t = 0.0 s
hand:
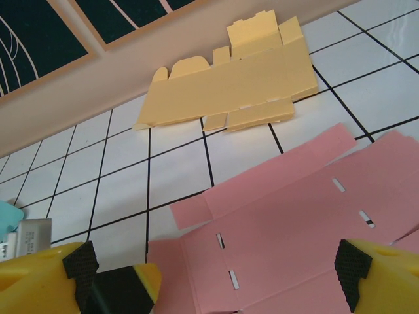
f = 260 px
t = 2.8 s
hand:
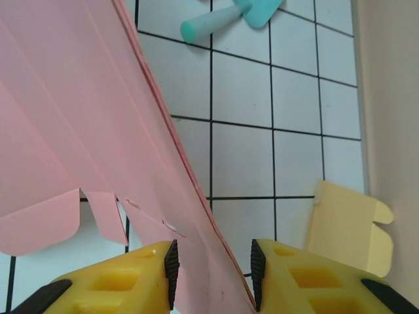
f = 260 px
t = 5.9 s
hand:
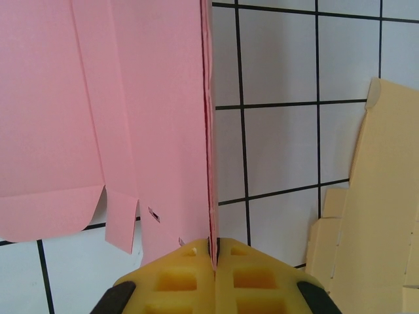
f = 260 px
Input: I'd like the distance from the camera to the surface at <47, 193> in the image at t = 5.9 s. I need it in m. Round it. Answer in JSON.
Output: {"answer_m": 0.20}
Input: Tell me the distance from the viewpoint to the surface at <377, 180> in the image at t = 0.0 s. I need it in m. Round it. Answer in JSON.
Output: {"answer_m": 0.27}
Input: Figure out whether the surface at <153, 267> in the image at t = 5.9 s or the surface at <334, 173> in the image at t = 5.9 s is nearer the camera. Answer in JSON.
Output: {"answer": "surface at <153, 267> in the image at t = 5.9 s"}
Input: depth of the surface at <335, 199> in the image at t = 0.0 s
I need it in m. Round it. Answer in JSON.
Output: {"answer_m": 0.27}
